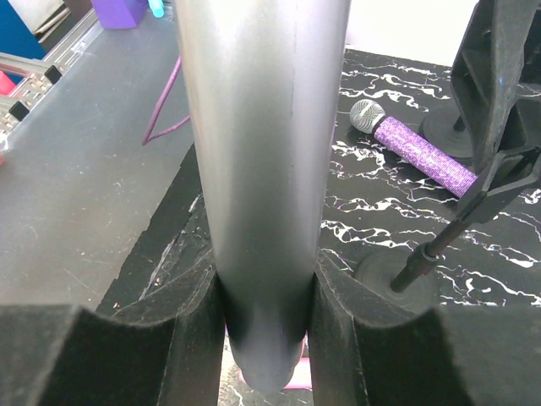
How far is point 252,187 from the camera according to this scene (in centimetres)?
7.8

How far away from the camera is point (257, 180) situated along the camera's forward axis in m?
0.077

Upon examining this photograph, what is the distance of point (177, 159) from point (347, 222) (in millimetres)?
305

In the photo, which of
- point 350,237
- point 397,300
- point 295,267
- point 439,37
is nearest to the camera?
point 295,267

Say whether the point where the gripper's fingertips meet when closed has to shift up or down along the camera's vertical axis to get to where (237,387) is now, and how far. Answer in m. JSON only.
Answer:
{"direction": "down", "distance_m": 0.199}

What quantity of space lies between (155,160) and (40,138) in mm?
254

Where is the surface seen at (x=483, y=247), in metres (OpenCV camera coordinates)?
(0.287, 0.055, 0.444)

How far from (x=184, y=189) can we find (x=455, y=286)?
417 mm

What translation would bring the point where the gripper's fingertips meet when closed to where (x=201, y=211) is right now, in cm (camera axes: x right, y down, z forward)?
(-10.7, -1.3, 37.1)

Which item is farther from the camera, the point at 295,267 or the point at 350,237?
the point at 350,237

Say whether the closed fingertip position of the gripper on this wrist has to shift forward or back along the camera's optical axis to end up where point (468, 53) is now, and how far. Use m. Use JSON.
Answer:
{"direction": "forward", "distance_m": 0.051}

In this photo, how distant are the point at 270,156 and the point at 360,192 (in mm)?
451

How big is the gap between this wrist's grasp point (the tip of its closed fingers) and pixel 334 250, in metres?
0.331

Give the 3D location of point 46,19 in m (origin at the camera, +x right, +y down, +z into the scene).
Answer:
(-1.438, -1.197, 2.104)

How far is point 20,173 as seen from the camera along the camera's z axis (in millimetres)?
595

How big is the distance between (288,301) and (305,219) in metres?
0.032

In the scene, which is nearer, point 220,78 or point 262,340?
point 220,78

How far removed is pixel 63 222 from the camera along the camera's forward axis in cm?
53.6

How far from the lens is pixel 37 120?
0.657 m

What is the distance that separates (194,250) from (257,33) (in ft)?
1.499

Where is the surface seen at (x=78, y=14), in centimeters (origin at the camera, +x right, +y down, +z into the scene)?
(-122.8, -122.0, 208.7)

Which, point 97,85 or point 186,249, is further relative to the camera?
point 97,85

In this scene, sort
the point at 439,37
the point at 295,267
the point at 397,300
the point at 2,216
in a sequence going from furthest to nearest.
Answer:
1. the point at 439,37
2. the point at 2,216
3. the point at 397,300
4. the point at 295,267

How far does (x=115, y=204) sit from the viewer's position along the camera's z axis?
0.542 metres

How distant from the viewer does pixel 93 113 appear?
64.8cm

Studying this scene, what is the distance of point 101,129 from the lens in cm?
62.5

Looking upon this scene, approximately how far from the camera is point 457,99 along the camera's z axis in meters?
0.216
